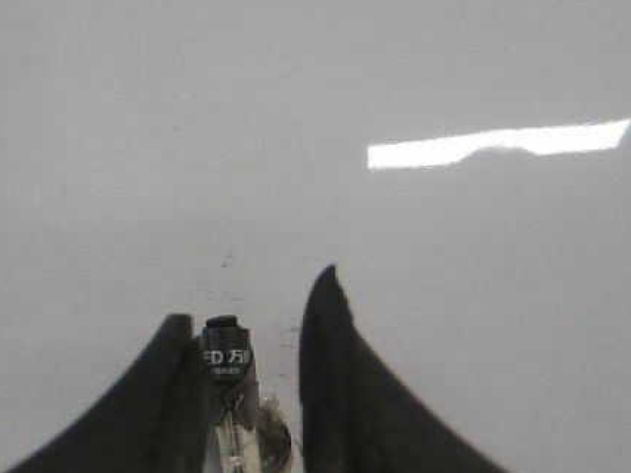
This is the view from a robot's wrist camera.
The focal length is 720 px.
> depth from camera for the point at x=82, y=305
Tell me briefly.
30.9 centimeters from the camera.
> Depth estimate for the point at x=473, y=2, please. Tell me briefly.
Maybe 30.5 centimeters.
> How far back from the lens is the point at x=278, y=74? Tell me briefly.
The depth is 30.6 centimeters.
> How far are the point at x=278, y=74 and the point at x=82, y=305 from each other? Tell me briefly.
They're about 13.1 centimeters apart.
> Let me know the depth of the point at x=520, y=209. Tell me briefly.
Its depth is about 30.9 centimeters.
